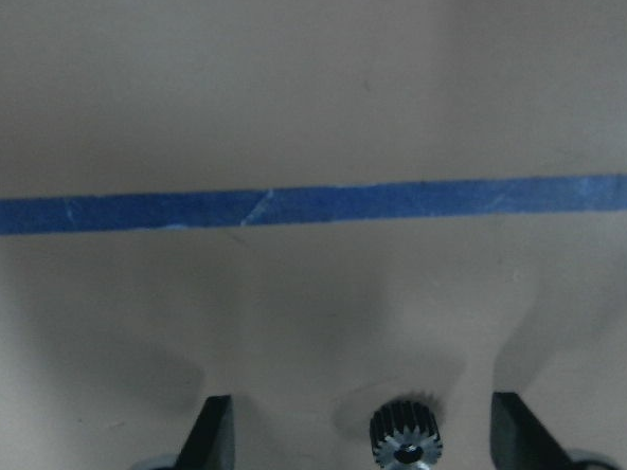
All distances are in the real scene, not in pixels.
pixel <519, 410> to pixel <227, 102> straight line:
11.2 cm.
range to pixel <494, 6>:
10.8 cm.
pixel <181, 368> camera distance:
15.0 cm.
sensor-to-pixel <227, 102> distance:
11.6 cm.
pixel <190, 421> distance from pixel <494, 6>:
14.6 cm.
